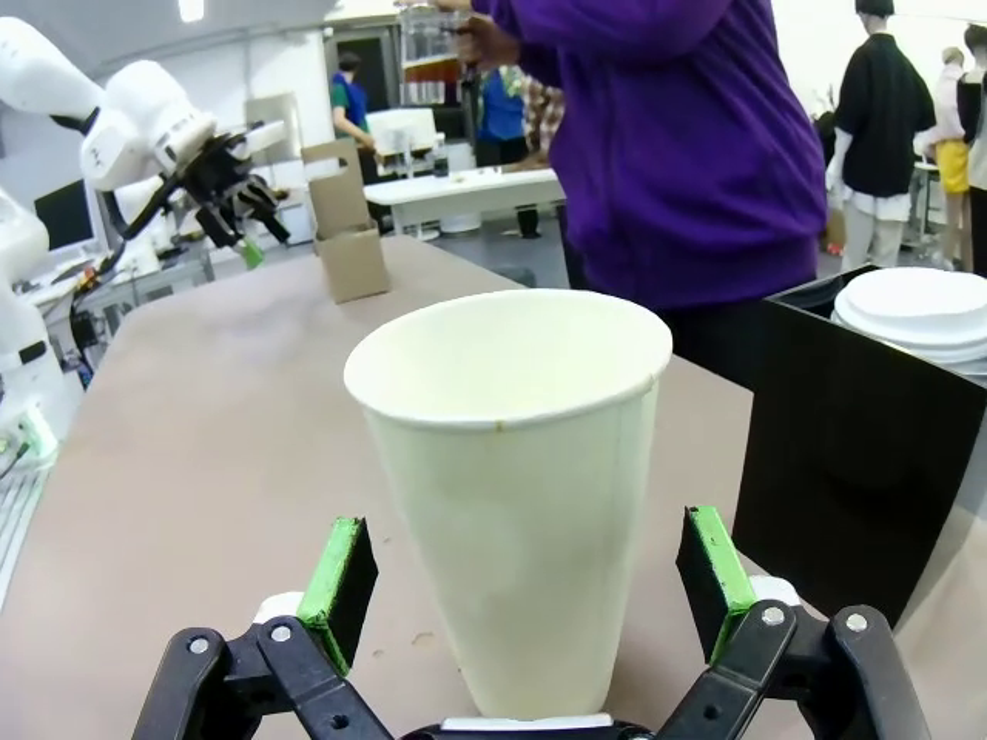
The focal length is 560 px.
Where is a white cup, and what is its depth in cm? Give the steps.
Position in the image: (491, 373)
Edges: (455, 653), (520, 291)
Size in the image = √((520 − 455)² + (653 − 291)²) = 368 px
Real size ≈ 12.6 cm
Depth = focal length × real size ÷ size in the image = 560 × 12.6 ÷ 368 = 19.2 cm
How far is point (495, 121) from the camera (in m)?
4.515
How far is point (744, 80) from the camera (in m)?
0.484
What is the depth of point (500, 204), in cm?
193.8
